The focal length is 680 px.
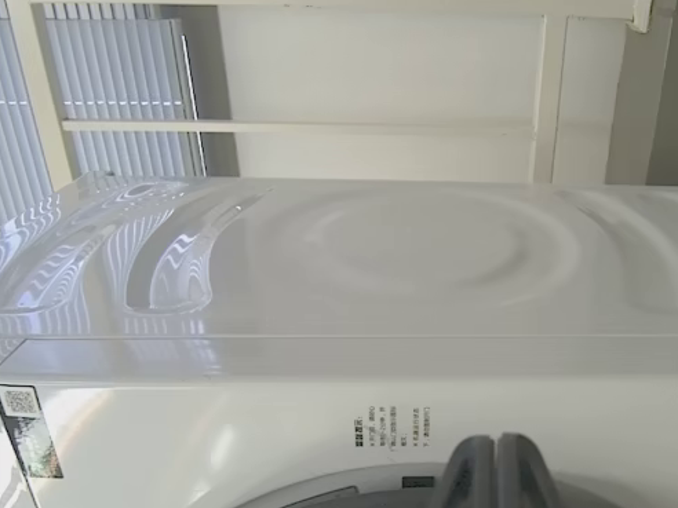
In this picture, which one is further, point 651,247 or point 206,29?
point 206,29

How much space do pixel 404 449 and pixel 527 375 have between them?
0.083m

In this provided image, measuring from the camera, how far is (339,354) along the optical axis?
40.8 centimetres

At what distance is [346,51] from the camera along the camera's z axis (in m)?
1.082

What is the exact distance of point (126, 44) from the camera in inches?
44.35

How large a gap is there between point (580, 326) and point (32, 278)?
15.87 inches

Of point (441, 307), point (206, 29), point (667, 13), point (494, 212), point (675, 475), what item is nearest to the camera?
point (675, 475)

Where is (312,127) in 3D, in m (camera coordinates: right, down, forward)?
(-0.035, -0.193, 1.103)

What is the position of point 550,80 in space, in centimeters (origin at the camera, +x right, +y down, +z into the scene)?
(31.8, -26.2, 100.8)

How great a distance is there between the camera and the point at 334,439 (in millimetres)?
386

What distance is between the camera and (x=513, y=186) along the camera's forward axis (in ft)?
2.292

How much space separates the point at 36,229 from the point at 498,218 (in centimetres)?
40.7

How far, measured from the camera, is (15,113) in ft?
3.929

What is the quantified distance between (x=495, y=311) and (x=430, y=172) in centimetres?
70.4

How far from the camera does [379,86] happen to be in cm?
109.3

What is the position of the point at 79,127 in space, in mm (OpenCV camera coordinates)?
(-381, -185, 1134)

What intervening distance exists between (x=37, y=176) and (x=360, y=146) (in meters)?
0.531

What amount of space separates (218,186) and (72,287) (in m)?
0.243

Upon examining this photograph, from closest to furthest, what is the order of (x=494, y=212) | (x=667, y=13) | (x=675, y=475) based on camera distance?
(x=675, y=475), (x=494, y=212), (x=667, y=13)

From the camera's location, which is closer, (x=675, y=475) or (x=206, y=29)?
(x=675, y=475)

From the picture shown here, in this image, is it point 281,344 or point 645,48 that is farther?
point 645,48

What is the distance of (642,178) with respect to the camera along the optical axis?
3.161ft

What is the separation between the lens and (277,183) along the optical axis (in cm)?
73.9
